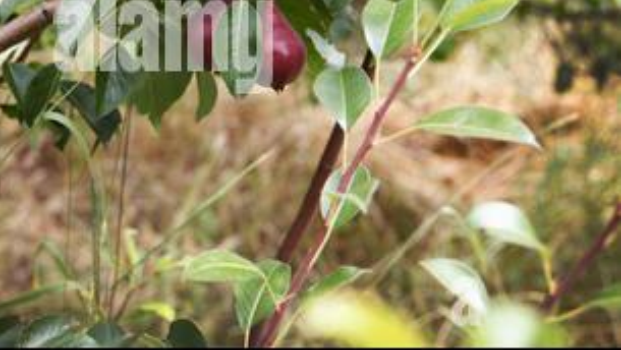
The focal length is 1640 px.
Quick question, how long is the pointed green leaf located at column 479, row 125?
I'd put the pointed green leaf located at column 479, row 125 at 2.8 inches.
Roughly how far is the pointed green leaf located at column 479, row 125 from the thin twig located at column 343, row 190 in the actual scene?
About 4.0 inches apart.
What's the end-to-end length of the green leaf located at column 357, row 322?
About 2.1 inches.
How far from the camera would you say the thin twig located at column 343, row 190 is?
The thin twig located at column 343, row 190 sits about 42.4 inches away.
